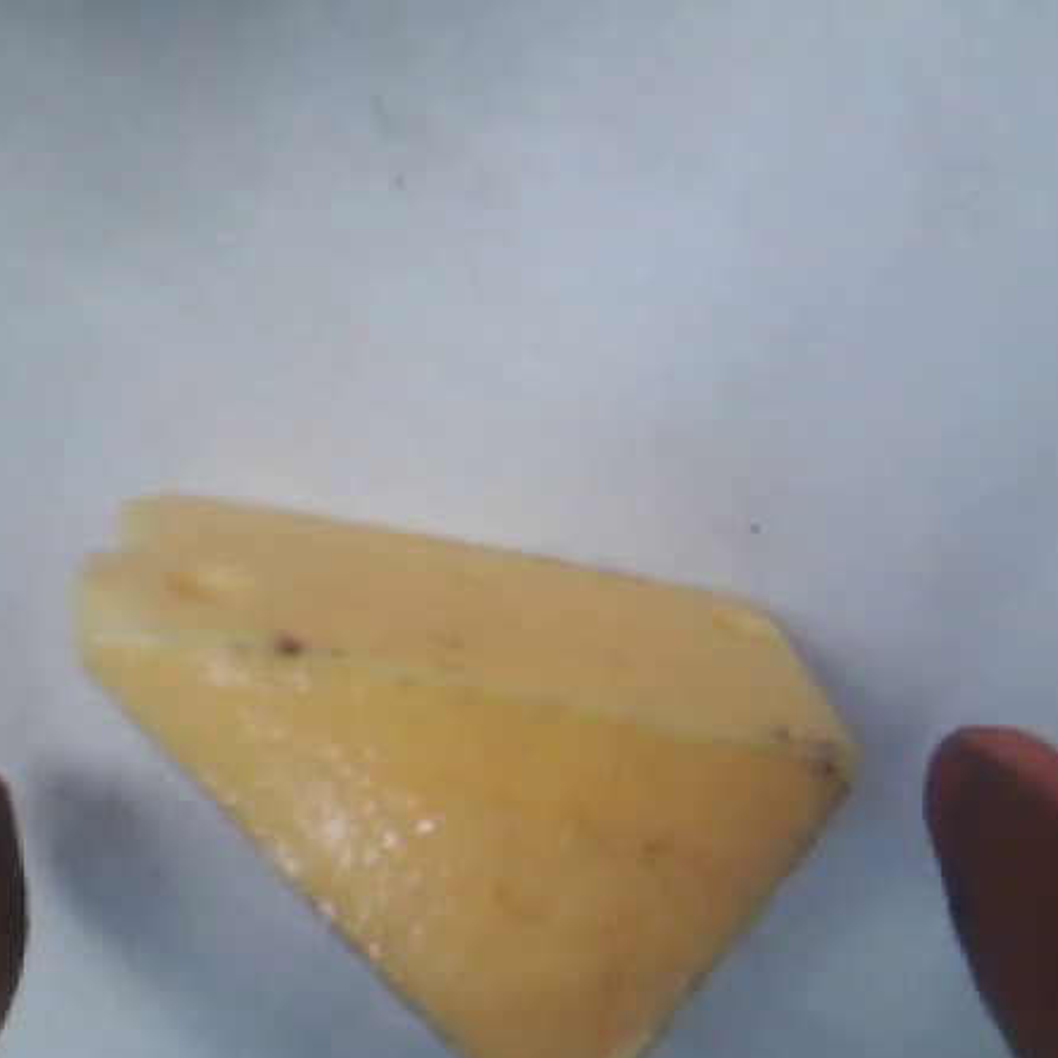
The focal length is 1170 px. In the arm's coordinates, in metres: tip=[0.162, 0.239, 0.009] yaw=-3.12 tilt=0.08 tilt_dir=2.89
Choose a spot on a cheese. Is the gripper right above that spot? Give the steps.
Cheese: at (539, 775)
Where the gripper would land: (495, 849)
Error right in the image ≈ 0.001 m
Error up in the image ≈ 0.021 m
Image right, in the arm's axes = (cos(yaw), sin(yaw)) = (cos(-3.12), sin(-3.12)) = (-1.000, -0.022)
Image up, in the arm's axes = (-sin(yaw), cos(yaw)) = (0.022, -1.000)
Move = error right × image right + error up × image up = 0.001 × (-1.000, -0.022) + 0.021 × (0.022, -1.000) = (-0.001, -0.021) m
Goal = tip + move = (0.162, 0.239) + (-0.001, -0.021) = (0.161, 0.218) m
Distance to move = √((-0.001)² + (-0.021)²) = 0.021 m
Lined up (within 0.02 m)? 0.021 ≥ 0.02, so no
